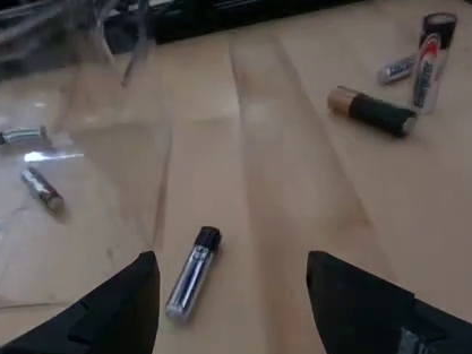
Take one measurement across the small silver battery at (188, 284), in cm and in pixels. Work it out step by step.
Real size ≈ 4.2 cm
Edges: (173, 319), (215, 228)
Size in the image = √((215 - 173)² + (319 - 228)²) = 100 px
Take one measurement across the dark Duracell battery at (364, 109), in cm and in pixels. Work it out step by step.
Real size ≈ 5.2 cm
Edges: (329, 97), (412, 126)
Size in the image = √((412 - 329)² + (126 - 97)²) = 88 px
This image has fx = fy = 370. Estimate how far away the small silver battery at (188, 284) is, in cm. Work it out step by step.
Depth = focal length × real size / size in the image = 370 × 4.2 / 100 = 15.5 cm
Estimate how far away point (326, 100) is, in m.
0.23
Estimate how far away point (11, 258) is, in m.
0.19
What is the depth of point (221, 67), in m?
0.30
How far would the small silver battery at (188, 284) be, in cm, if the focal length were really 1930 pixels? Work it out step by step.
Depth = focal length × real size / size in the image = 1930 × 4.2 / 100 = 81.1 cm
